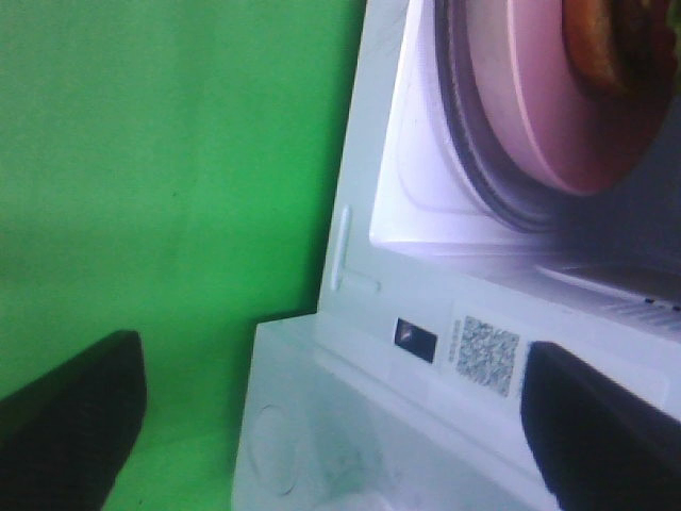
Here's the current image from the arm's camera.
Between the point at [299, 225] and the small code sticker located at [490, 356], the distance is 11.6 cm.
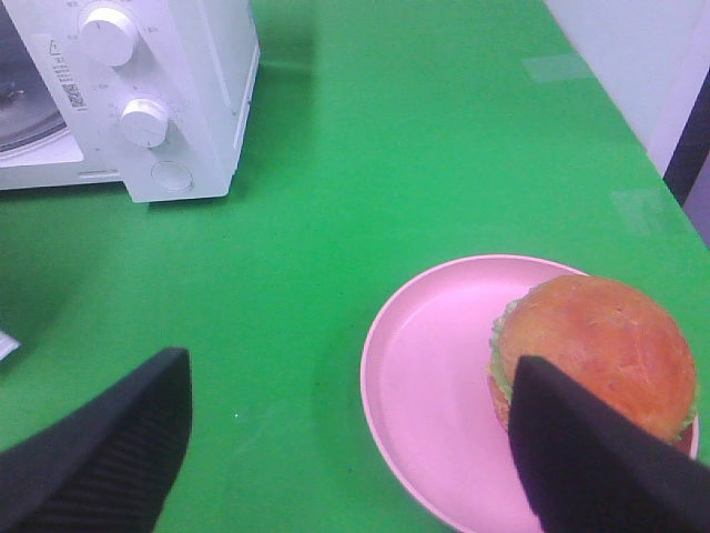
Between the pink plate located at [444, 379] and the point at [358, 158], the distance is 26.4 cm.
